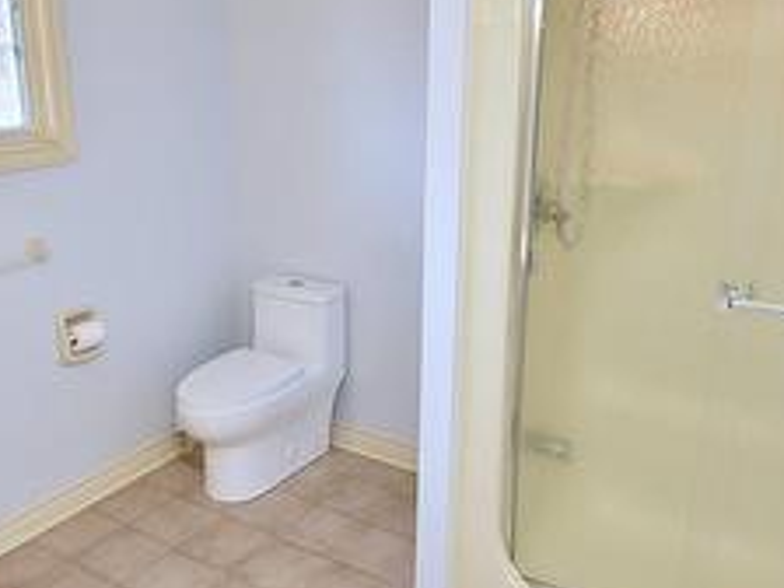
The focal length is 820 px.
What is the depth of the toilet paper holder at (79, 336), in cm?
259.1
